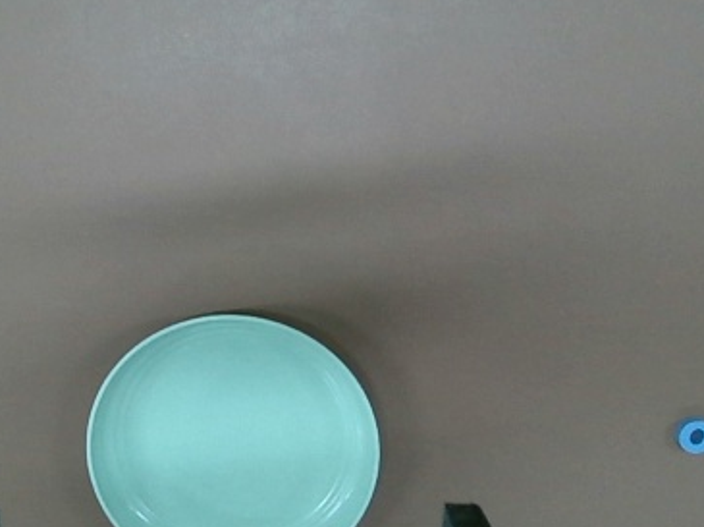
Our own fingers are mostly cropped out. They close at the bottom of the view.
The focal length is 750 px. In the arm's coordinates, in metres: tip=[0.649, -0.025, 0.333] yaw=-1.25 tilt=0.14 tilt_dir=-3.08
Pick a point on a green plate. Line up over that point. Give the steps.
Green plate: at (232, 431)
Where the gripper would land: (273, 216)
Gap right in the picture ≈ -0.031 m
Gap up in the picture ≈ -0.152 m
Picture right, in the arm's axes = (cos(yaw), sin(yaw)) = (cos(-1.25), sin(-1.25)) = (0.315, -0.949)
Picture up, in the arm's axes = (-sin(yaw), cos(yaw)) = (0.949, 0.315)
Move = gap right · picture right + gap up · picture up = -0.031 · (0.315, -0.949) + (-0.152) · (0.949, 0.315) = (-0.154, -0.018) m
Target = tip + move = (0.649, -0.025) + (-0.154, -0.018) = (0.495, -0.043) m
Length of the move = √((-0.154)² + (-0.018)²) = 0.155 m
Lined up to begin with (within 0.02 m)? 0.155 ≥ 0.02, so no
